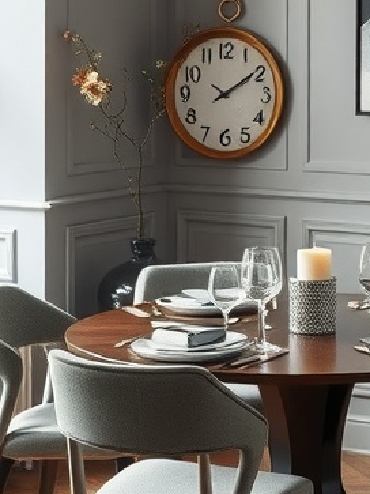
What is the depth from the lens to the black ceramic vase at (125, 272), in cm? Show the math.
Opposite edges: (148, 238), (105, 311)
Real size across the line of sight ≈ 30.0 cm
Size in pixels = √((148 - 105)² + (311 - 238)²) = 85 px
Focal length ≈ 1420 px
Depth = focal length × real size / size in pixels = 1420 × 30.0 / 85 = 501.2 cm
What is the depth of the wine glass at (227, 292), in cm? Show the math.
Opposite edges: (217, 263), (227, 331)
Real size across the line of sight ≈ 18.3 cm
Size in pixels = √((227 - 217)² + (331 - 263)²) = 69 px
Depth = focal length × real size / size in pixels = 1420 × 18.3 / 69 = 376.6 cm
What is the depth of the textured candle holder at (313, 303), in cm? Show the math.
Opposite edges: (312, 279), (312, 336)
Real size across the line of sight ≈ 14.4 cm
Size in pixels = 336 - 279 = 57 px
Depth = focal length × real size / size in pixels = 1420 × 14.4 / 57 = 358.7 cm
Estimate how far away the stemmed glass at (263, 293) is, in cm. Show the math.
Opposite edges: (262, 247), (262, 357)
Real size across the line of sight ≈ 26.2 cm
Size in pixels = 357 - 247 = 110 px
Depth = focal length × real size / size in pixels = 1420 × 26.2 / 110 = 338.2 cm
